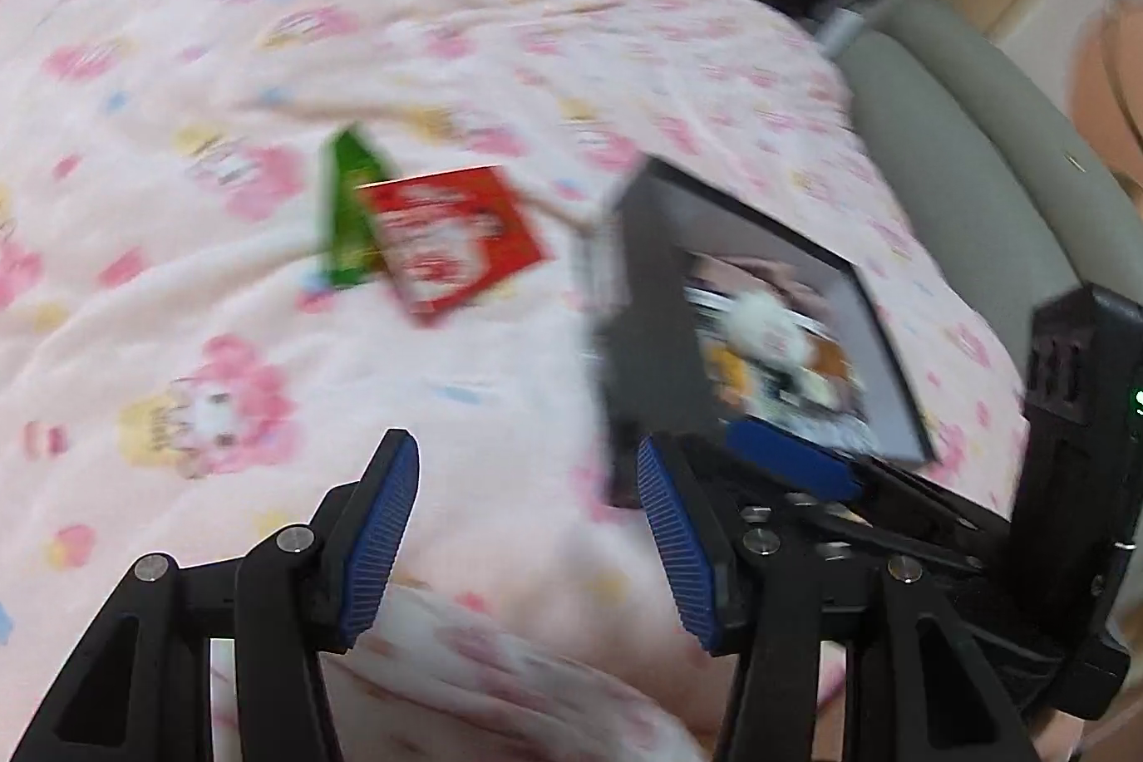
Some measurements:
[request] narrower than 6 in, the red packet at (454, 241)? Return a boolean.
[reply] true
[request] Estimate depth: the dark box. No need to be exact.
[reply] About 12 in from the camera.
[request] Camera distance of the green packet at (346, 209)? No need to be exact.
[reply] I'd estimate 11 in.
